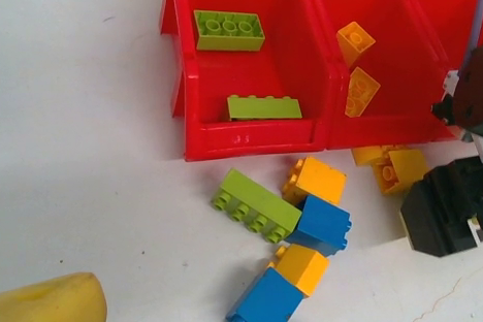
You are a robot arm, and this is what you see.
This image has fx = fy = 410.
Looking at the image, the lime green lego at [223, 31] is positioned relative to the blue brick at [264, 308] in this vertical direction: up.
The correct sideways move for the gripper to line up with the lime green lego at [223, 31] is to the left.
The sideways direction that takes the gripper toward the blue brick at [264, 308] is left.
